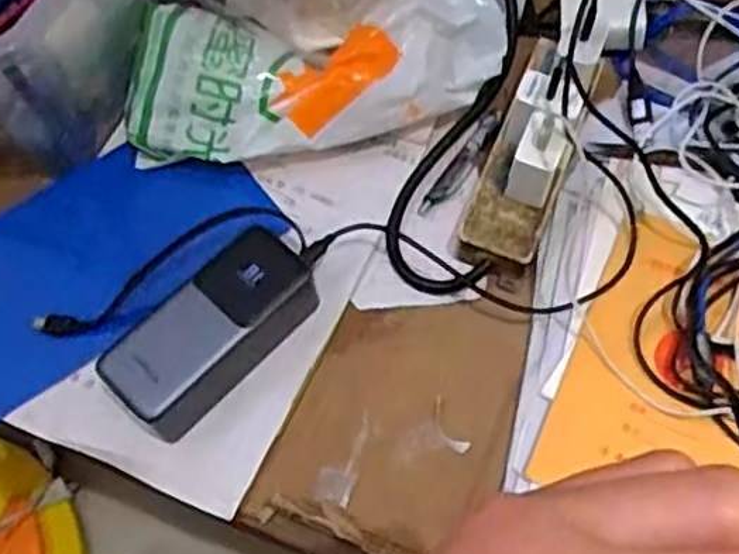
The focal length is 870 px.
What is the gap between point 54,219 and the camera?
1.888 ft

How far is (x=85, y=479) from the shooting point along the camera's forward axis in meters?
0.875

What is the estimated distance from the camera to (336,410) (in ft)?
1.734

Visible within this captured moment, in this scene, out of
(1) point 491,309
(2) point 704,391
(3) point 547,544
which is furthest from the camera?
(1) point 491,309

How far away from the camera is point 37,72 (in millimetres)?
545

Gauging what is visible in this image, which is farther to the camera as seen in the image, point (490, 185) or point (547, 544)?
point (490, 185)

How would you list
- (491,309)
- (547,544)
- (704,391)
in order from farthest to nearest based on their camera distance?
(491,309) > (704,391) > (547,544)

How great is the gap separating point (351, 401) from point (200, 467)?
0.317 ft

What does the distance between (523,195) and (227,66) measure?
21.4 cm

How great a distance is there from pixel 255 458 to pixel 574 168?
285 millimetres

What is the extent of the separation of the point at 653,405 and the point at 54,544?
24.67 inches

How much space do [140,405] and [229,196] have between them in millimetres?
163

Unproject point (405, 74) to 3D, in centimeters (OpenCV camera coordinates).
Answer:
(2.4, -13.5, 57.5)

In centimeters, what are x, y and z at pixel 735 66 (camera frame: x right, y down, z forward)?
(25.9, -14.9, 60.1)

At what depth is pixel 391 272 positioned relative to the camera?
1.875 ft

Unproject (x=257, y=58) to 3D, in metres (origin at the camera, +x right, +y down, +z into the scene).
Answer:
(-0.075, -0.146, 0.586)

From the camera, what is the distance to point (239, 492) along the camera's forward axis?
514 millimetres

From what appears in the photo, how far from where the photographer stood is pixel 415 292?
56.9 cm

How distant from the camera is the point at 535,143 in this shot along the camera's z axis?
51.4 centimetres

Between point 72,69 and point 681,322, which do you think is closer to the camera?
point 681,322

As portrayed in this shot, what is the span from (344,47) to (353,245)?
0.133m

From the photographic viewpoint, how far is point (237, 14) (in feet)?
1.916

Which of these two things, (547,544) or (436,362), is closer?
(547,544)
